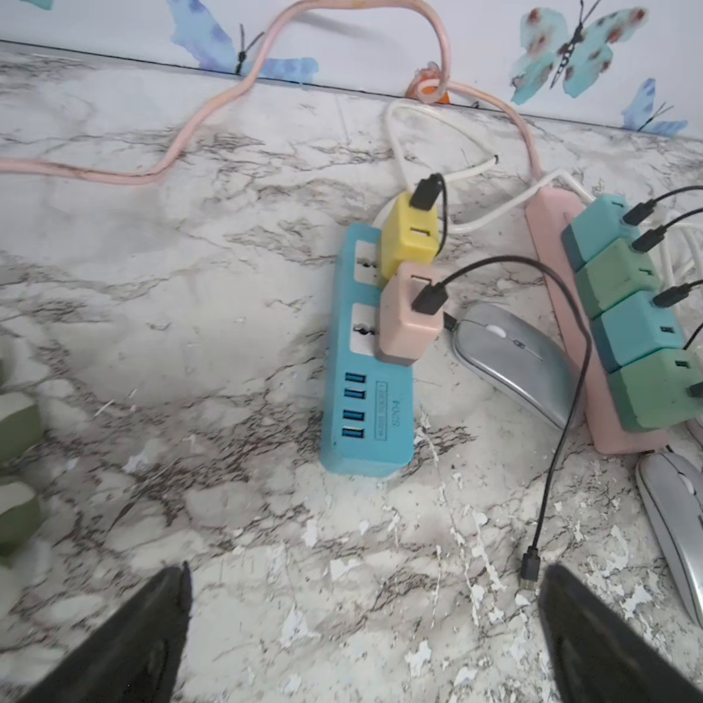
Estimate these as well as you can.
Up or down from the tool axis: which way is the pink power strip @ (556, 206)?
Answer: Up
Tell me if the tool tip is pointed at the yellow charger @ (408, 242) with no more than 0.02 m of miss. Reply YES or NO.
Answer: NO
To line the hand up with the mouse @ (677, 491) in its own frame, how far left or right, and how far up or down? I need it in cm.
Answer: Right 22.6 cm, then down 11.6 cm
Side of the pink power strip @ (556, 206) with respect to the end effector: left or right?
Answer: Right
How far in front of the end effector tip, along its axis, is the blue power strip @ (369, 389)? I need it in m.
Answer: 0.139 m
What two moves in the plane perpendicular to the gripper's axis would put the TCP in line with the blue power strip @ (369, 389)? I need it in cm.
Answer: Right 0.8 cm, then down 3.3 cm
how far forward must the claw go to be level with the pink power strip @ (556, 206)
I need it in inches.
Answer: 12.5 in
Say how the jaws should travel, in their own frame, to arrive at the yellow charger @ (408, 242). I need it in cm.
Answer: Right 3.0 cm, then up 4.1 cm, then forward 16.9 cm
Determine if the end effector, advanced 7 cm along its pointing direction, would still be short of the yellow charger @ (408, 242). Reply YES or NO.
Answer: YES
